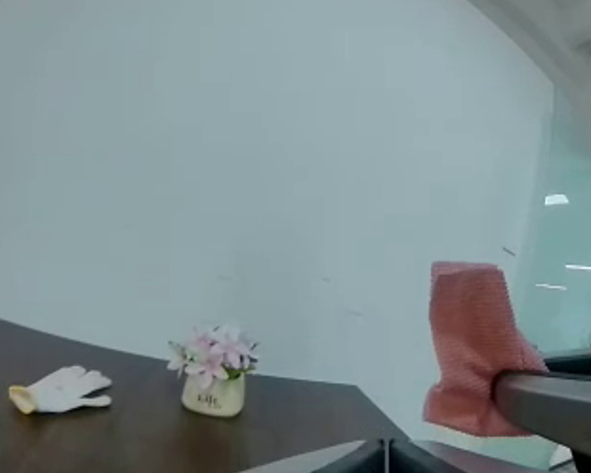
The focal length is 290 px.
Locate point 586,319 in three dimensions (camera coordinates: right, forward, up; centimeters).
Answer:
(184.9, 119.6, -45.4)

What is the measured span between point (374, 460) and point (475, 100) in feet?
4.909

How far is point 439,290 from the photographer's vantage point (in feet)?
0.394

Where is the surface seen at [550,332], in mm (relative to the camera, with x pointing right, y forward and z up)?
(1353, 1095, -473)

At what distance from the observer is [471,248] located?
1047 mm

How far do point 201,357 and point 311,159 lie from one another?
2.197ft

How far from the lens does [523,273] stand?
1095 millimetres

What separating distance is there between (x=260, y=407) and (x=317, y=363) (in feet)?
0.974

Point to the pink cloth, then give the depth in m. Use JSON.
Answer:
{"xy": [469, 342], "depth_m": 0.111}

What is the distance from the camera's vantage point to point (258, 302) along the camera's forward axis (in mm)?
859

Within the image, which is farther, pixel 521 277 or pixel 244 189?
pixel 521 277

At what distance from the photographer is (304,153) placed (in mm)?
939

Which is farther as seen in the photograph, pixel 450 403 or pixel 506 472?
pixel 450 403

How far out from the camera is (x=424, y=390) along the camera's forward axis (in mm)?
918

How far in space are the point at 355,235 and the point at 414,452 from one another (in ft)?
2.915

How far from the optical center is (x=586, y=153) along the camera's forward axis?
4.415 feet

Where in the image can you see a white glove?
(60, 388)

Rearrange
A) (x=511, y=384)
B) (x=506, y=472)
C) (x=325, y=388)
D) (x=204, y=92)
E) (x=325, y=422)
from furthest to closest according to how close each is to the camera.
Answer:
(x=204, y=92) > (x=325, y=388) > (x=325, y=422) > (x=511, y=384) > (x=506, y=472)

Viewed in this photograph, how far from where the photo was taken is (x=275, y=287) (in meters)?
0.875
